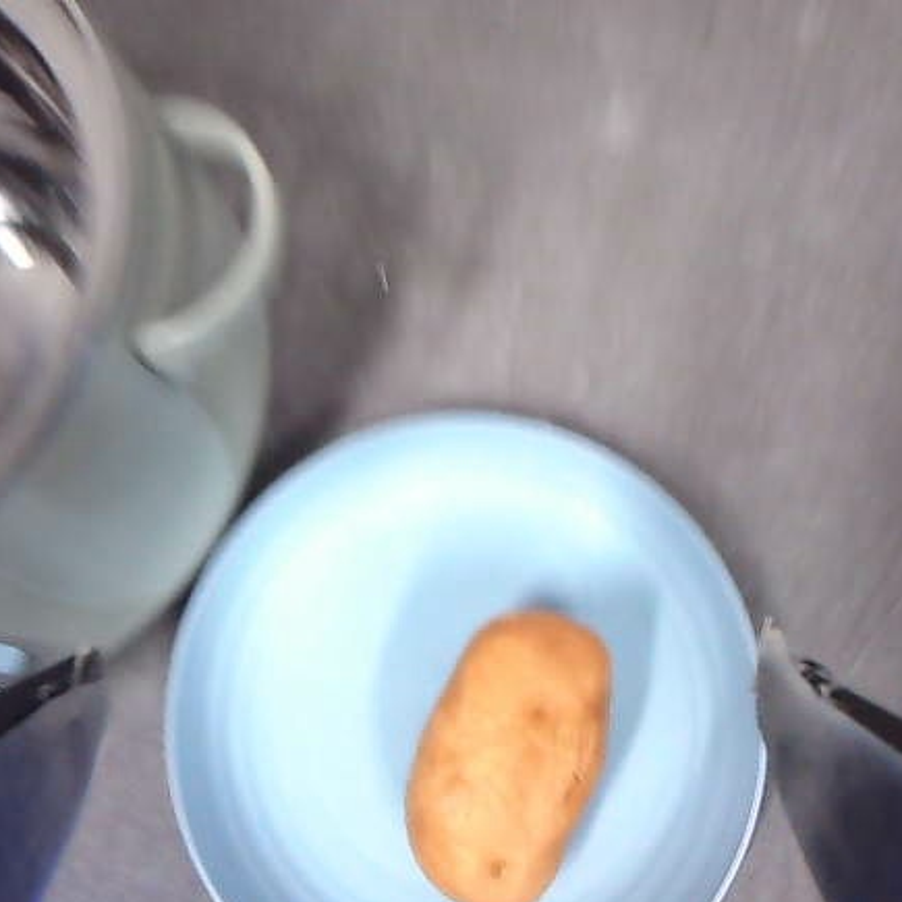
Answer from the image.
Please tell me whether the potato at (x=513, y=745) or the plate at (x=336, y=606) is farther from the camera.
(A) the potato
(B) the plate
B
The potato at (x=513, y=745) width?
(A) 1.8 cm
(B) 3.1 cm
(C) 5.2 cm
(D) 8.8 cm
C
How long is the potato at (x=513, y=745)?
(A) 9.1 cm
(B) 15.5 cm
A
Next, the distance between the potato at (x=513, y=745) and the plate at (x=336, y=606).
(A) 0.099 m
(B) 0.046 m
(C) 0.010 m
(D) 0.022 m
A
